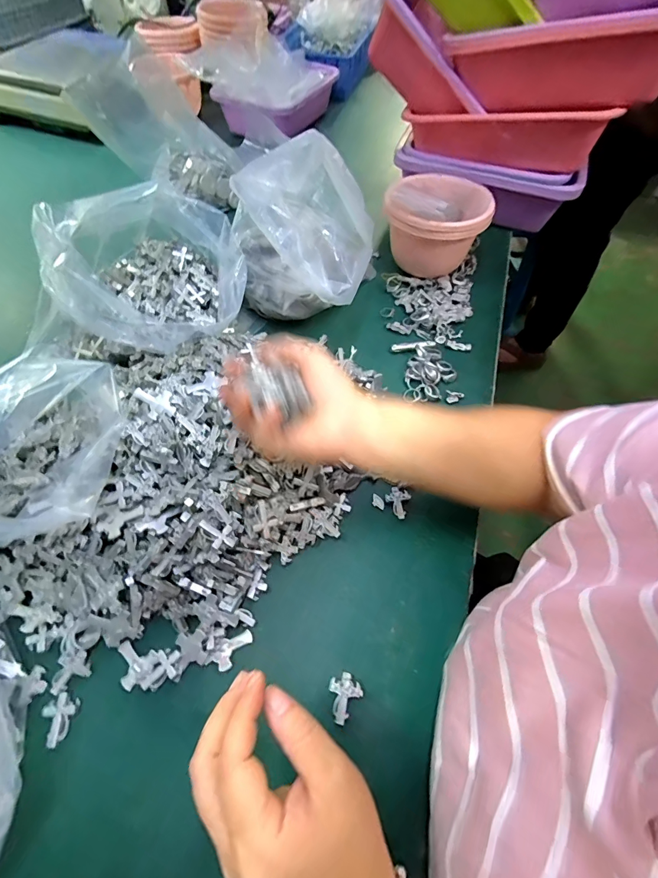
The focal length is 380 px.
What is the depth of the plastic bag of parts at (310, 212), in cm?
48.3
